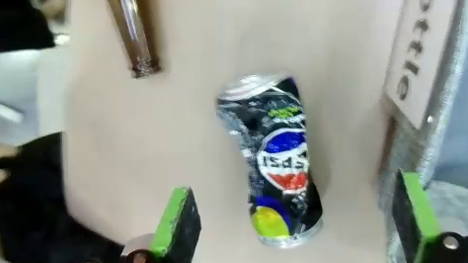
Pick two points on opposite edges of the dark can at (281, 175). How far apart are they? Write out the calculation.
Real span ≈ 13.4 cm
Opposite edges: (249, 75), (302, 241)
Apparent span = √((302 - 249)² + (241 - 75)²) = 174 px
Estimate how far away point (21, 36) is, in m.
1.182
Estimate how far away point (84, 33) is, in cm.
33.3
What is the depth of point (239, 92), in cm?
23.8
